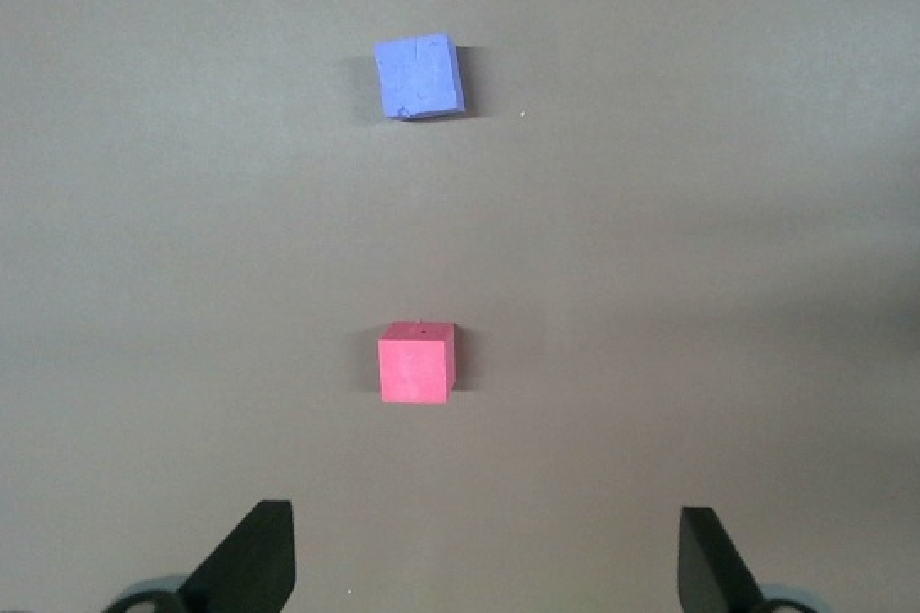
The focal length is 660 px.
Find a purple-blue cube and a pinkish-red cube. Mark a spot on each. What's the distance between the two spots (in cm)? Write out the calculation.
Purple-blue cube: at (419, 68), depth ≈ 52.9 cm
Pinkish-red cube: at (416, 352), depth ≈ 57.9 cm
Gap across the image ≈ 23.4 cm
Depth gap = 57.9 - 52.9 = 5.0 cm
Total distance = sqrt(gap across the image^2 + depth gap^2) = sqrt(23.4^2 + 5.0^2) = 23.9 cm
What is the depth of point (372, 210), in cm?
61.1
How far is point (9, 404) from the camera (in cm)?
65.9
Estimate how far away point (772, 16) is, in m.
0.566
